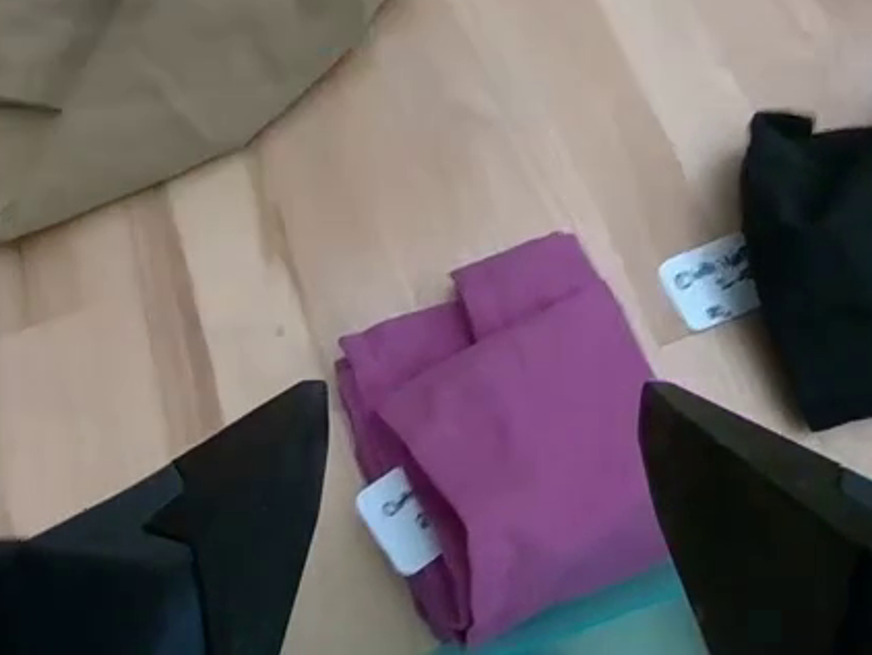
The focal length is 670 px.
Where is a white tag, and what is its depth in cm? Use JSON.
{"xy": [391, 513], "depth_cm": 24.6}
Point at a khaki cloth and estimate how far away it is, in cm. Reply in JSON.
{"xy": [135, 32], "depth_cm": 30.1}
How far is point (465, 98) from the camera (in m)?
0.330
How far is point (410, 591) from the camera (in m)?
0.263
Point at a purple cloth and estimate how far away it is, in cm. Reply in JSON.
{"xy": [492, 381], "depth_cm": 24.6}
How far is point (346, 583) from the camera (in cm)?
26.5
